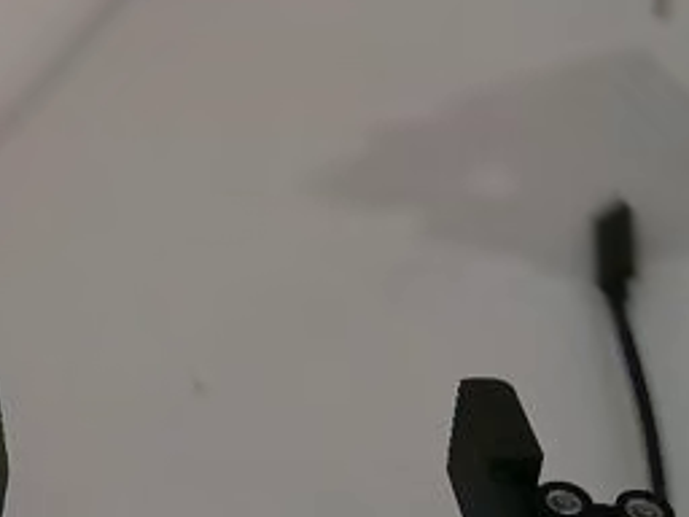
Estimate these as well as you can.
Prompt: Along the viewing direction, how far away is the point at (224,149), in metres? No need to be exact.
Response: about 0.41 metres

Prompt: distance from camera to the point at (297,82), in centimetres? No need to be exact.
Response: about 43 centimetres

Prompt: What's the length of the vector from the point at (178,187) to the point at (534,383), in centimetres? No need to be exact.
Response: about 16 centimetres

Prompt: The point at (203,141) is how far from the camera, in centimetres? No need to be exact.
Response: about 42 centimetres

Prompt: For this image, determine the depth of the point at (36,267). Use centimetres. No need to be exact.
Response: about 40 centimetres

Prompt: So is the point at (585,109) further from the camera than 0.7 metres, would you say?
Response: no

